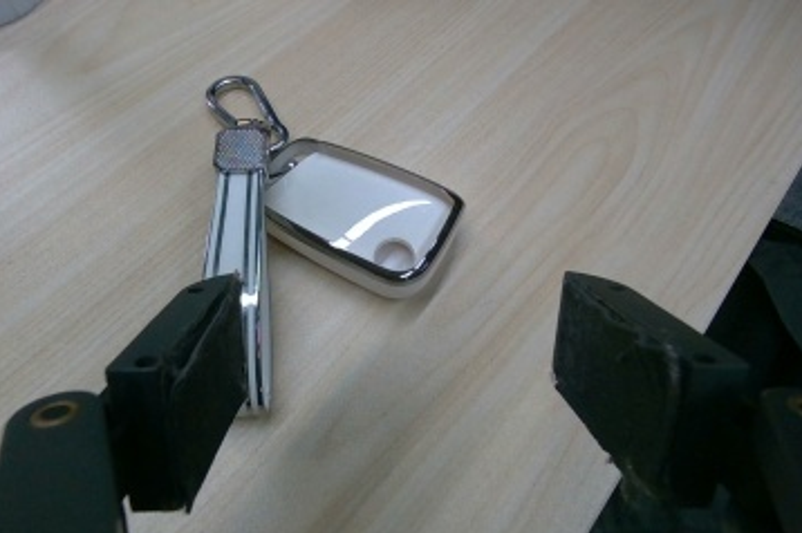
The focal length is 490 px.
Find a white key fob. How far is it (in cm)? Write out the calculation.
Location: (357, 213)
Edge pixels: (330, 270), (378, 161)
Span in pixels = sqrt((378 - 330)^2 + (270 - 161)^2) = 119 px
Physical span: about 4.0 cm
Distance from the camera = focal length * physical span / span in pixels = 490 * 4.0 / 119 = 16.5 cm
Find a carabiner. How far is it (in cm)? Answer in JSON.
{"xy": [231, 83], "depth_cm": 19.6}
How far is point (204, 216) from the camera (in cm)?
16.9
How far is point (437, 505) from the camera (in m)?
0.13
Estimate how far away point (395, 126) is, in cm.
18.9
